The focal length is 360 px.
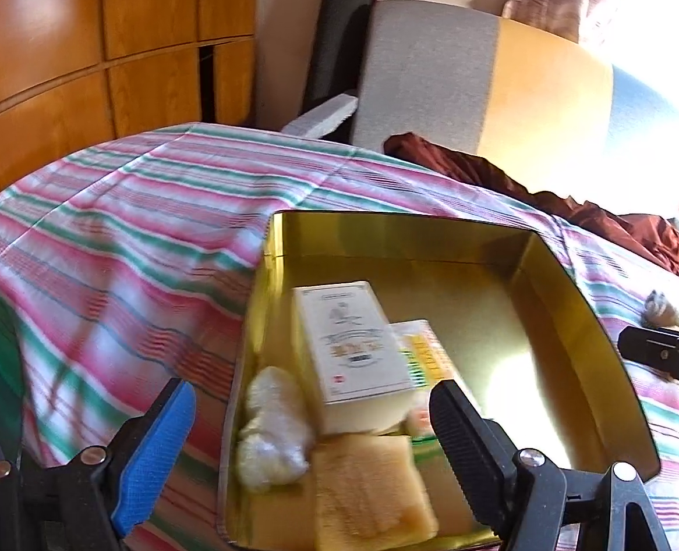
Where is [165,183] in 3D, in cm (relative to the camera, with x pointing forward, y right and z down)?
(45.5, -24.5, -13.3)

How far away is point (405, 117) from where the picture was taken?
3.162 feet

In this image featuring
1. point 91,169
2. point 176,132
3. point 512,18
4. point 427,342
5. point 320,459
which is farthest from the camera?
point 512,18

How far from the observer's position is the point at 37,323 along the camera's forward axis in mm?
232

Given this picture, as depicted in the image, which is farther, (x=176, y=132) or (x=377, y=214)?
(x=176, y=132)

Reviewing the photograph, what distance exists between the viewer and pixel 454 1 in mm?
911

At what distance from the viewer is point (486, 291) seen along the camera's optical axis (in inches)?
13.14

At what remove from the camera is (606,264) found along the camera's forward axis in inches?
16.23

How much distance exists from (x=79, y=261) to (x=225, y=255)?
0.17 metres

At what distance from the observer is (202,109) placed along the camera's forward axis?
1.05 m

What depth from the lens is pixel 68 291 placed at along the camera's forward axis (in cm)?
27.7

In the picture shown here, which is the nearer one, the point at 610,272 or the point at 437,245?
the point at 437,245

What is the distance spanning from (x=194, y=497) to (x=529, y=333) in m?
0.30

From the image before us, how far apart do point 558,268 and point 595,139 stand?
839 millimetres

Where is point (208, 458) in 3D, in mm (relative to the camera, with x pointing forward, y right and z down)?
(187, -79, 112)

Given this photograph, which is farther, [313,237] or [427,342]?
[313,237]

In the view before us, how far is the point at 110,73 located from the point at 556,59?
1.18 metres

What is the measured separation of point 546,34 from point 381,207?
88.6 centimetres

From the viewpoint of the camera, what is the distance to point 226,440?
15.3 centimetres

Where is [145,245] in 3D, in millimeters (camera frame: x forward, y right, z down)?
(343, -207, -34)

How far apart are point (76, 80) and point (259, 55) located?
0.86 meters

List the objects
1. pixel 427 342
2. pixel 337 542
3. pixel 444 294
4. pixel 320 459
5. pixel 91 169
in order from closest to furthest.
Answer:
pixel 337 542 < pixel 320 459 < pixel 427 342 < pixel 444 294 < pixel 91 169

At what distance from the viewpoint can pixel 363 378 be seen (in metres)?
0.18
